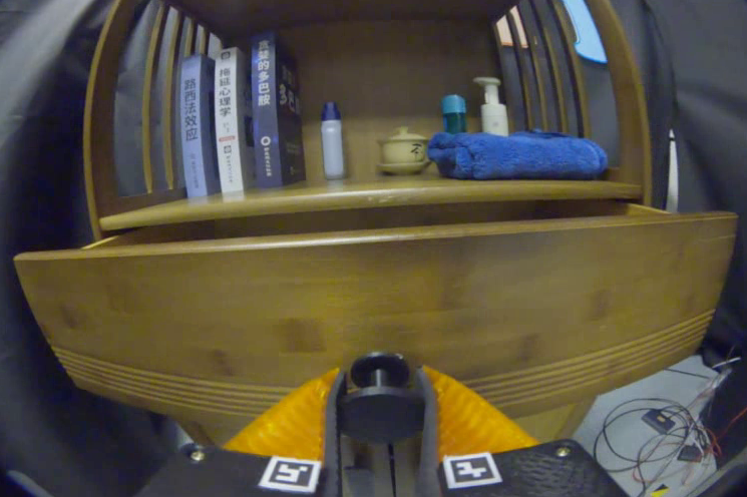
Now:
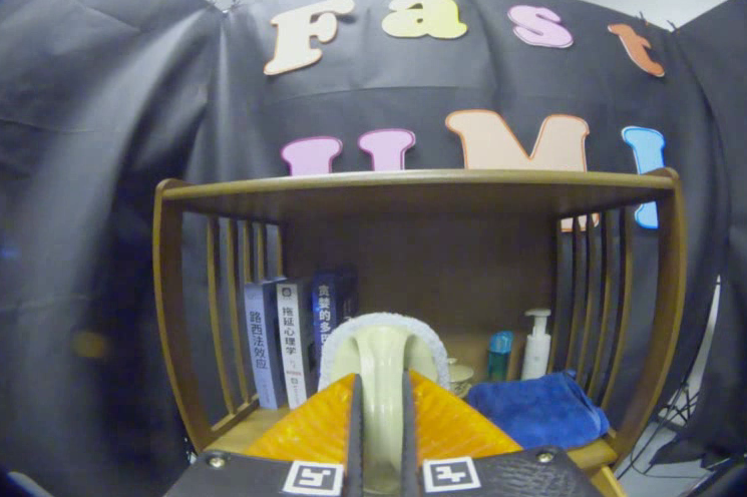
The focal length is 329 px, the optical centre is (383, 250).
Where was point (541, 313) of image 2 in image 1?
[490, 80]
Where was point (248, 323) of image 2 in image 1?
[181, 94]
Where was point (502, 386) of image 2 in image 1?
[465, 137]
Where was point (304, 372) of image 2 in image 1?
[239, 138]
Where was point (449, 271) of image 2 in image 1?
[391, 59]
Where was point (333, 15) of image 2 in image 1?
out of view
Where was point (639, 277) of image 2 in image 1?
[589, 98]
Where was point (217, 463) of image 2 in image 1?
on the gripper
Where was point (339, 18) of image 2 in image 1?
out of view
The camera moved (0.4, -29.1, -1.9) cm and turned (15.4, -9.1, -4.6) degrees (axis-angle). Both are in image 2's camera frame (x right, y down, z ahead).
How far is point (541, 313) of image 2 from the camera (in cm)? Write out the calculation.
In image 1: (490, 80)
Lens distortion: too large to triangulate
Estimated depth ~ 49.1 cm
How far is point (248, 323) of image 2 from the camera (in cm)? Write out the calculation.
In image 1: (181, 94)
Lens distortion: too large to triangulate
Estimated depth ~ 46.2 cm
